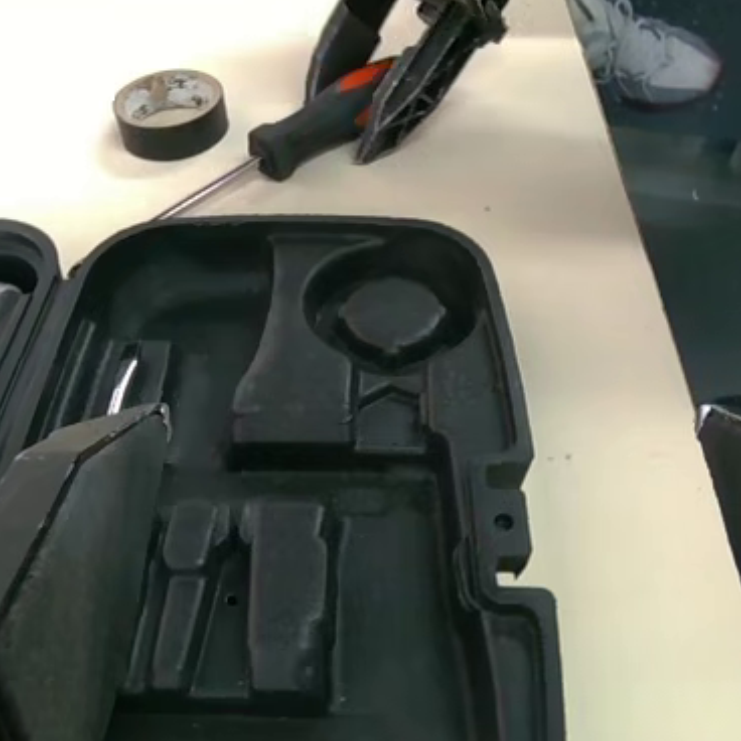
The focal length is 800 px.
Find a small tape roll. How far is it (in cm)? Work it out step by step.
Pixel: (168, 113)
Endpoints: (119, 125), (223, 105)
Size in the image = √((223 - 119)² + (125 - 105)²) = 106 px
True size ≈ 4.6 cm
Distance from the camera = focal length · true size / size in the image = 800 · 4.6 / 106 = 34.7 cm
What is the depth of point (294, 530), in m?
0.201
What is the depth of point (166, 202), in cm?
32.0
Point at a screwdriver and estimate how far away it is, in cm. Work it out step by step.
Pixel: (329, 119)
Endpoints: (265, 124), (293, 171)
Size in the image = √((293 - 265)² + (171 - 124)²) = 55 px
True size ≈ 2.2 cm
Distance from the camera = focal length · true size / size in the image = 800 · 2.2 / 55 = 32.0 cm
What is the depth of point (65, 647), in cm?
6.9
